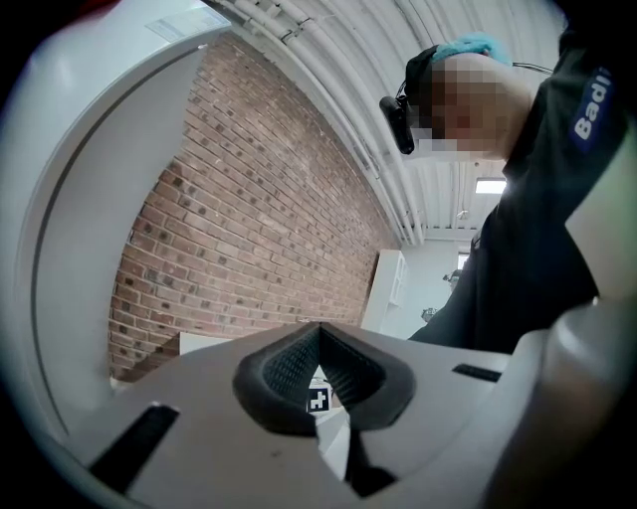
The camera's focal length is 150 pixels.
For the point at x=375, y=135 versus the point at x=371, y=182, closer to the camera is the point at x=375, y=135.
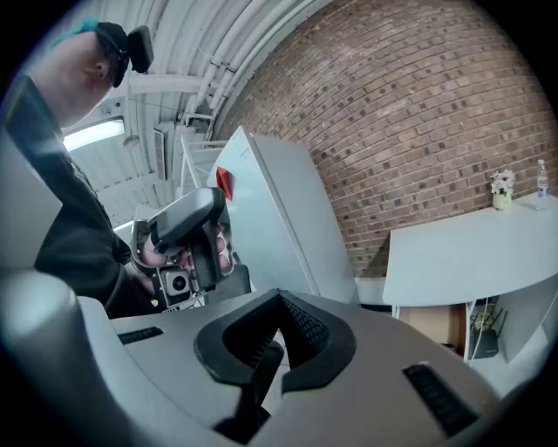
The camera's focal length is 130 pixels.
For the point at x=382, y=227 versus the point at x=227, y=171, closer to the camera is the point at x=227, y=171.
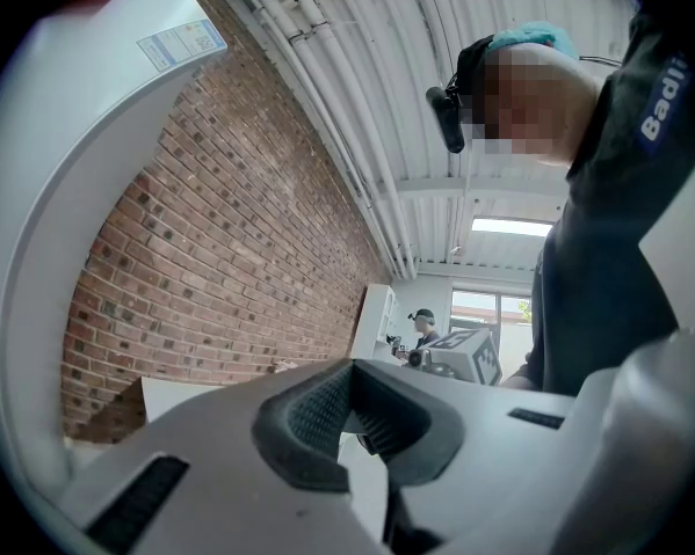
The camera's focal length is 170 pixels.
For the point at x=340, y=197 versus the point at x=311, y=248, closer to the camera is the point at x=311, y=248.
